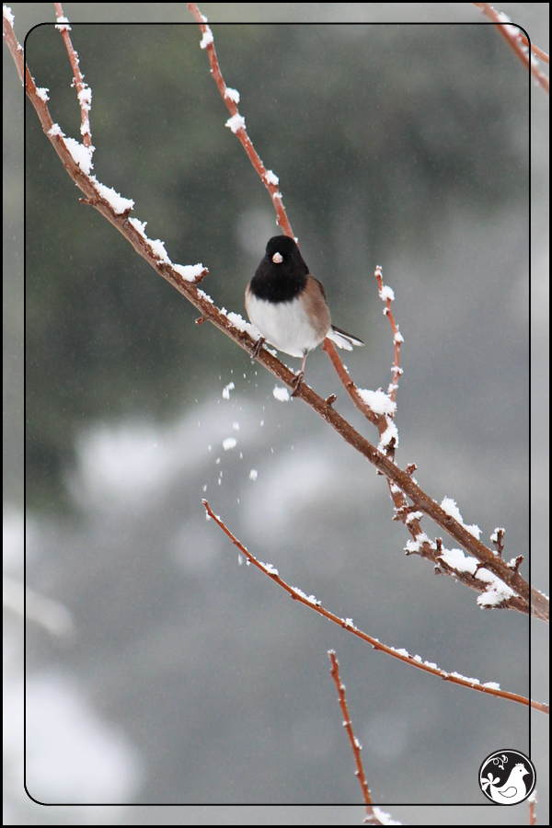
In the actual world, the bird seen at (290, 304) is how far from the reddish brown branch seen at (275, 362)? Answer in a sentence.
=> The segment joining the bird seen at (290, 304) and the reddish brown branch seen at (275, 362) has a length of 112 millimeters.
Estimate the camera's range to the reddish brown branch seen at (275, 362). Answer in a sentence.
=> In camera coordinates, the reddish brown branch seen at (275, 362) has a depth of 665 millimeters.
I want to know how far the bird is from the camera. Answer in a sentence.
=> The camera sees the bird at a depth of 762 millimeters.
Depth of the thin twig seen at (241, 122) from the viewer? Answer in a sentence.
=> In camera coordinates, the thin twig seen at (241, 122) has a depth of 665 millimeters.
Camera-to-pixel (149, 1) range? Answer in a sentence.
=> The z-distance from the camera to pixel (149, 1) is 804 millimeters.
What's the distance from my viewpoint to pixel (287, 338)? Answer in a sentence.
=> The camera is separated from pixel (287, 338) by 759 millimeters.
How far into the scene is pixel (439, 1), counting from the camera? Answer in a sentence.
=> Pixel (439, 1) is at a depth of 796 millimeters.
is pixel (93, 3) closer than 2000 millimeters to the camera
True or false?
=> true
